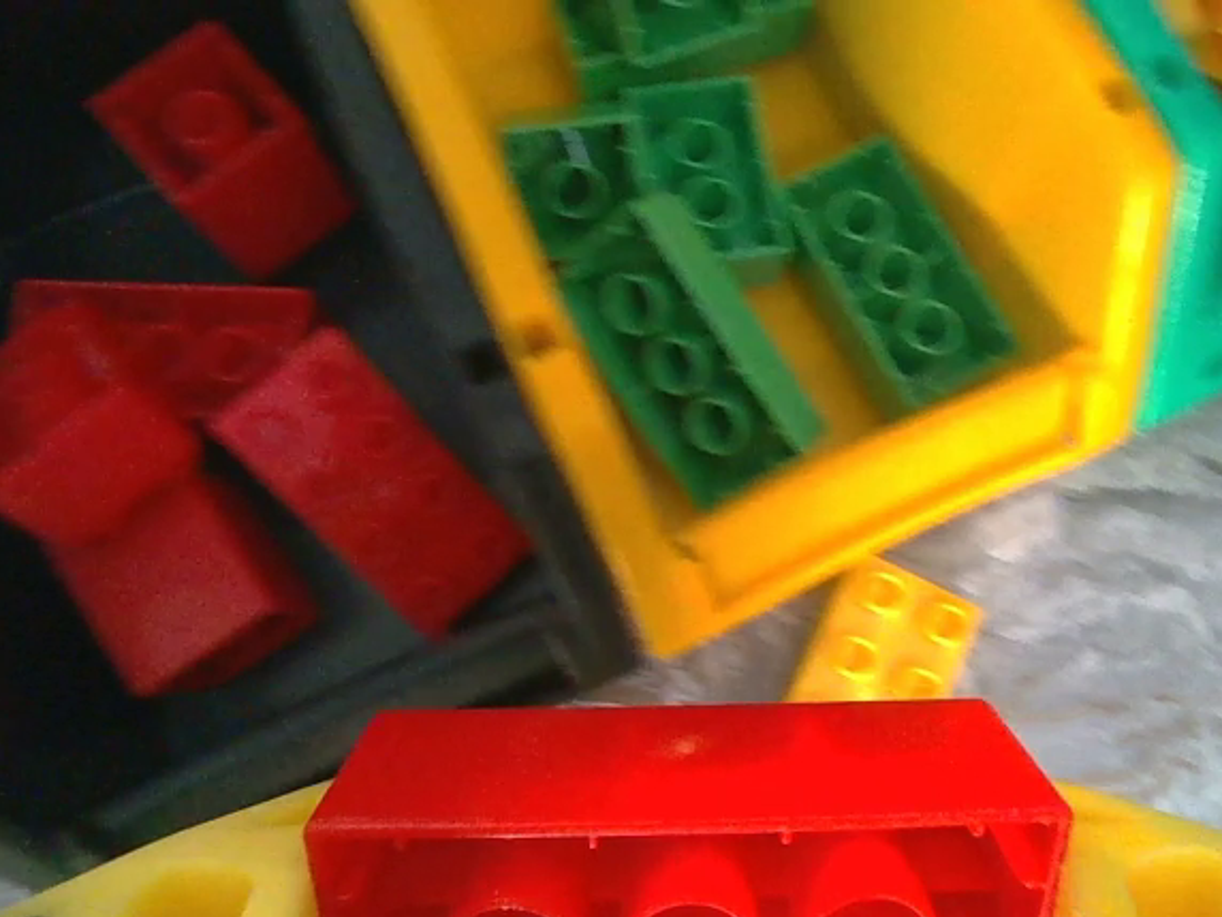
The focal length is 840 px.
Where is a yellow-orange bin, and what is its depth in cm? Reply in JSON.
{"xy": [1035, 144], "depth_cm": 16.4}
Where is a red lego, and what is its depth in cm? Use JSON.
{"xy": [680, 864], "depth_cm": 7.2}
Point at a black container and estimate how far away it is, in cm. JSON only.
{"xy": [90, 770], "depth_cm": 16.7}
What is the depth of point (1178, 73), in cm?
15.0
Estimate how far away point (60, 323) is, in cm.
17.0
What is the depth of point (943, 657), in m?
0.191
